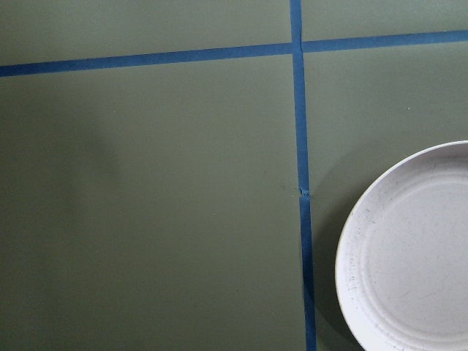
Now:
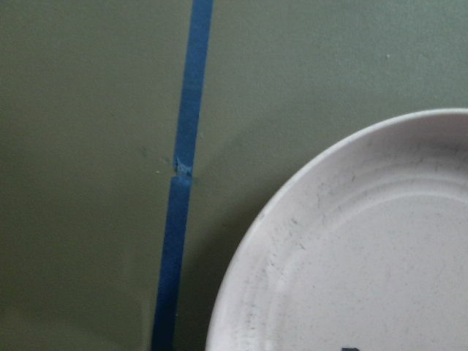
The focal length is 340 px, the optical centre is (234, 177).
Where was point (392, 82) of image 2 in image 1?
[414, 122]
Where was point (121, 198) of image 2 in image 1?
[276, 212]
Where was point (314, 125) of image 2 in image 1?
[371, 156]
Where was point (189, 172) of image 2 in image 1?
[307, 193]
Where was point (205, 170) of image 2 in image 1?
[315, 191]
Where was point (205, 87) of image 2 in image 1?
[308, 148]
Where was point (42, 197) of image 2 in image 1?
[240, 217]
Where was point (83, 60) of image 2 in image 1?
[246, 147]
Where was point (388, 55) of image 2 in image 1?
[410, 107]
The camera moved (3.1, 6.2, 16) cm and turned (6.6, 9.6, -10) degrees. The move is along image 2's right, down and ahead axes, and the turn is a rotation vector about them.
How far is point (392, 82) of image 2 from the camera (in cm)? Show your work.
In image 1: (414, 122)
Lens distortion: small
Without the rotation = (414, 122) rotated by (-6.6, -9.6, 10) degrees = (349, 189)
Shift in y = 189 − 82 = 107 px
Pixels from centre = 189 − 177 = 12 px
Depth = (focal length × move down − pixels from centre × move ahead) / shift = (340 × 6.2 − 12 × 16) / 107 = (2108 − 192) / 107 = 1916 / 107 = 17.9 cm
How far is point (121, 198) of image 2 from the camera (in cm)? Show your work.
In image 1: (276, 212)
Lens distortion: small
Without the rotation = (276, 212) rotated by (-6.6, -9.6, 10) degrees = (209, 254)
Shift in x = 209 − 121 = 88 px
Pixels from centre = 209 − 234 = -25 px
Depth = (focal length × move right − pixels from centre × move ahead) / shift = (340 × 3.1 − (-25) × 16) / 88 = (1054 − (-400)) / 88 = 1454 / 88 = 16.5 cm
